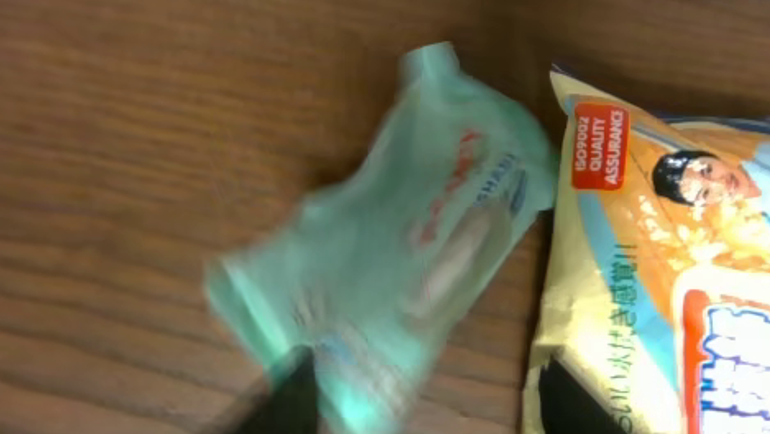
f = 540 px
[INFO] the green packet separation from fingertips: 2.1 inches
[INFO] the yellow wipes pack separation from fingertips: 4.4 inches
